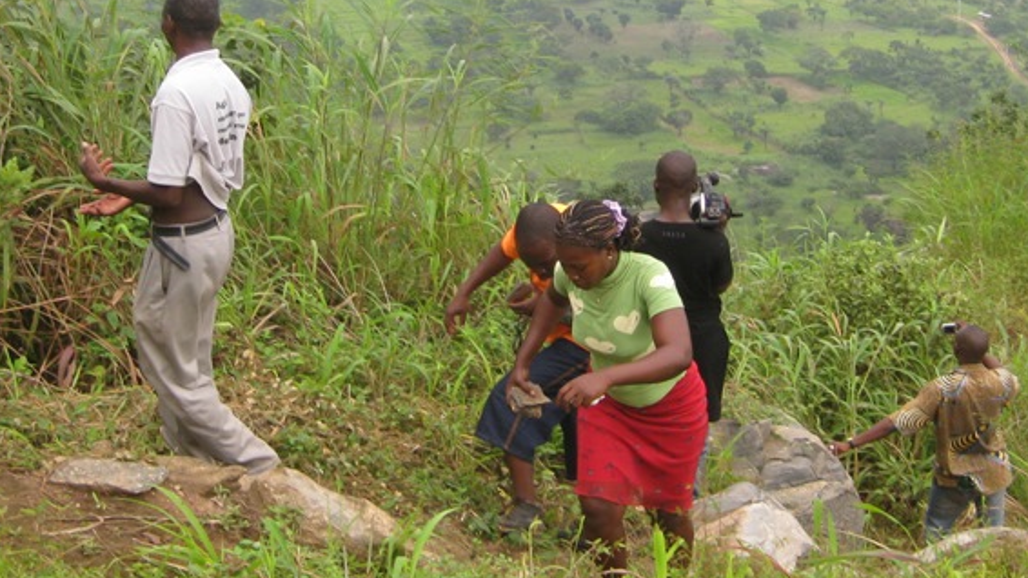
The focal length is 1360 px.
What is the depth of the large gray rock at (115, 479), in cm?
382.4
